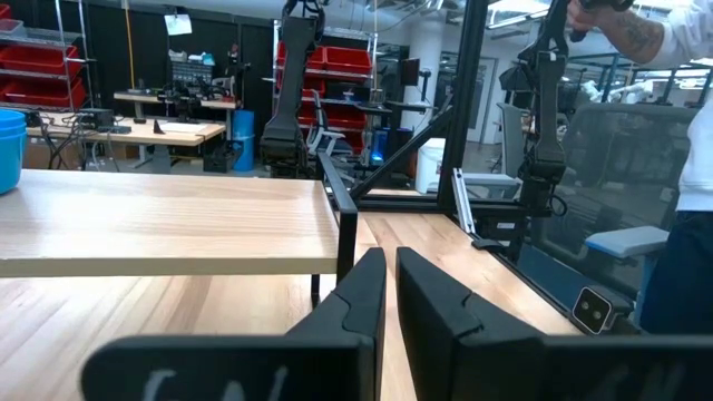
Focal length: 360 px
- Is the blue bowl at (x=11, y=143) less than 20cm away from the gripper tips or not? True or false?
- False.
